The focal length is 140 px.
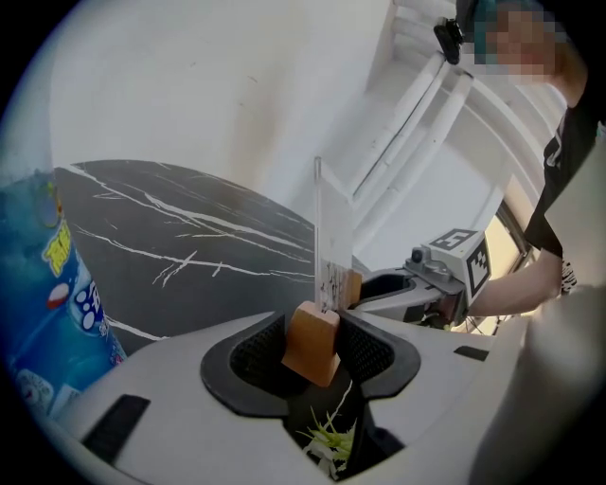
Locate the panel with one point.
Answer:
[332,232]

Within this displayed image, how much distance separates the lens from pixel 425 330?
1.91 inches

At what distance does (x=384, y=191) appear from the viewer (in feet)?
1.822

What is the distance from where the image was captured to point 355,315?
83 millimetres

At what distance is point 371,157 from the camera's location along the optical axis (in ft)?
1.751

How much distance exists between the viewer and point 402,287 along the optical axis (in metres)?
0.167

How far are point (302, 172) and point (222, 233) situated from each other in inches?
26.62

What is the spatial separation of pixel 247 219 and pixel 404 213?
78.0 centimetres

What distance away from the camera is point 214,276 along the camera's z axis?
122 mm

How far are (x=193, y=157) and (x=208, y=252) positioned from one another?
31.3 centimetres

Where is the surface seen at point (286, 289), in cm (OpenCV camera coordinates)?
(-2.3, 5.7, 16.6)

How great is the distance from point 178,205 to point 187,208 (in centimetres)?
1.6

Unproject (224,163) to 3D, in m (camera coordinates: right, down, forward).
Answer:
(-0.238, -0.232, 0.360)

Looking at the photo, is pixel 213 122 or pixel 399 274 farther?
pixel 213 122

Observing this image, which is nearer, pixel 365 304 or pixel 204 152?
pixel 365 304

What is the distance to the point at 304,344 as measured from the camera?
0.081 metres

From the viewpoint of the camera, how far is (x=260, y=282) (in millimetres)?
151

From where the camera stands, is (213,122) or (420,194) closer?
(213,122)
